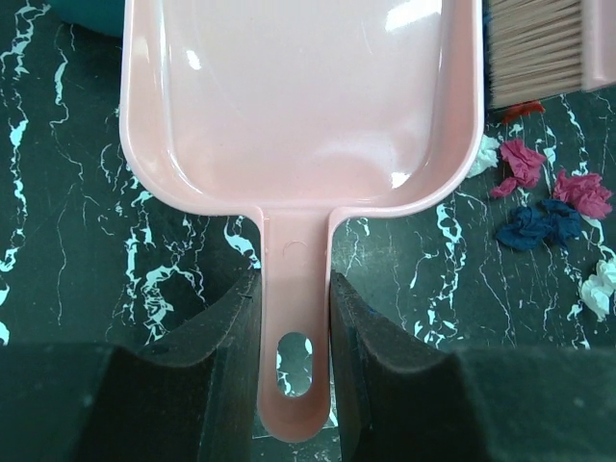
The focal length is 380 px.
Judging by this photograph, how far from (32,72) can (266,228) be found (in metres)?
0.386

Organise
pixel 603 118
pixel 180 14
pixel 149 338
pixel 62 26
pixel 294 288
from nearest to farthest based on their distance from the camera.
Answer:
pixel 294 288, pixel 180 14, pixel 149 338, pixel 62 26, pixel 603 118

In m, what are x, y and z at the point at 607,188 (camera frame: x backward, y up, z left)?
(-0.431, 0.053, -0.355)

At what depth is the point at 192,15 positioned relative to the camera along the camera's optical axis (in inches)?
6.57

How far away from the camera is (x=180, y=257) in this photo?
0.356 metres

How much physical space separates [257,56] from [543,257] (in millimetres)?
380

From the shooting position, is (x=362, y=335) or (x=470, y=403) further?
(x=362, y=335)

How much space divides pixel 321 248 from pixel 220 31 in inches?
4.31

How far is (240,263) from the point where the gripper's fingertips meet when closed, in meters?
0.219

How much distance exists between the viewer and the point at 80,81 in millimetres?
382

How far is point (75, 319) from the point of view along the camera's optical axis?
1.091 feet

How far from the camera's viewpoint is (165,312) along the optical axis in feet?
1.126

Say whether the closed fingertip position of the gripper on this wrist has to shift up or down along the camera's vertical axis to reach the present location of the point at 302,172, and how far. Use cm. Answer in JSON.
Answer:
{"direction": "up", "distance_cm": 4.6}

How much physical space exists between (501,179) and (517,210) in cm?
3.9

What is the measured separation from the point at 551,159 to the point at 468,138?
0.372 meters

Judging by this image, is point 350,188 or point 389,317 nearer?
point 350,188

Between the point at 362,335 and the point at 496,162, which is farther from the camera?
the point at 496,162

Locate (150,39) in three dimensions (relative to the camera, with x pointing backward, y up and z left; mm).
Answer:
(-159, 83, 64)

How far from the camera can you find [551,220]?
0.400 meters

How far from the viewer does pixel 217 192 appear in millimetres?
170

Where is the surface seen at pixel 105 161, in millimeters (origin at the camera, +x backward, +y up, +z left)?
(-367, 71, 192)

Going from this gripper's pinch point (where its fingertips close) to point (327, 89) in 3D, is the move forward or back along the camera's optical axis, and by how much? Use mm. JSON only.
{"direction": "forward", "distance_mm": 20}

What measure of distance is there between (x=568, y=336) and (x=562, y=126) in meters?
0.243

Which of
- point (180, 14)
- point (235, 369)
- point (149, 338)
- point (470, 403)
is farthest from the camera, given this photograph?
point (149, 338)

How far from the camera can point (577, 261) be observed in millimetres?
406

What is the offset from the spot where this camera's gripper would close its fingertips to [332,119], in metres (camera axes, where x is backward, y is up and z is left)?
(-0.020, 0.070, -0.016)

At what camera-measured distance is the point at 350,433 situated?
8.2 cm
